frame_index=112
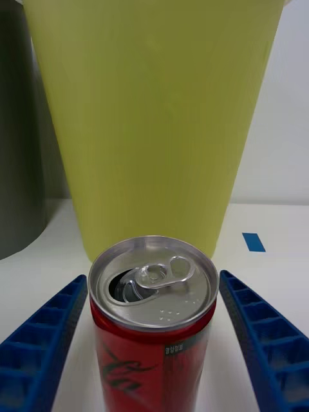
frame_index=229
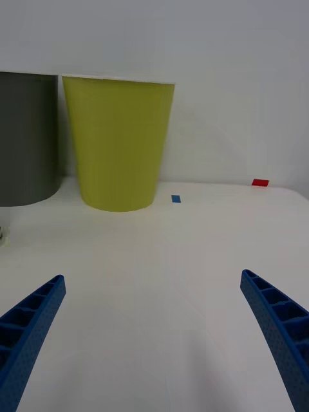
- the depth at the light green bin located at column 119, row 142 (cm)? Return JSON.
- {"result_cm": 41.6}
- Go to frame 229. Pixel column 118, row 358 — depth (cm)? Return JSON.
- {"result_cm": 23.2}
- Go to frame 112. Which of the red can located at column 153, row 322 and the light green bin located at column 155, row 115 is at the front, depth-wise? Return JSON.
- {"result": "red can"}
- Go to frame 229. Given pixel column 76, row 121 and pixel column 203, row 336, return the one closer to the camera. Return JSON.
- {"result": "pixel column 203, row 336"}
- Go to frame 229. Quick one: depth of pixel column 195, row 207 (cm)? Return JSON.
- {"result_cm": 53.0}
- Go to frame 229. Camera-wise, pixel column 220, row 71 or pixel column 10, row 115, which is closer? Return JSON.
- {"result": "pixel column 10, row 115"}
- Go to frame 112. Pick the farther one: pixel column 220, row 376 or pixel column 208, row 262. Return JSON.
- {"result": "pixel column 220, row 376"}
